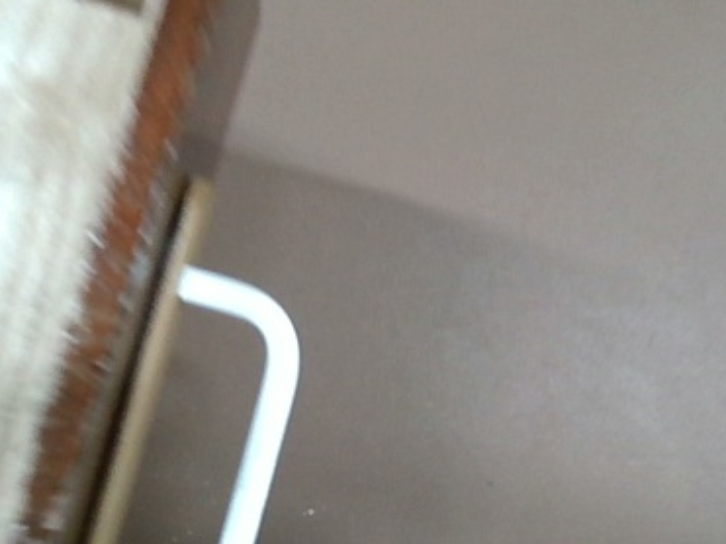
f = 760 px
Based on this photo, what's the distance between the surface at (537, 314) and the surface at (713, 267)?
Around 8.5 cm
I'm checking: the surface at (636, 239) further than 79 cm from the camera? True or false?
False
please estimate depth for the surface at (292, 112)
Around 33.3 cm
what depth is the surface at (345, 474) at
Around 31.1 cm
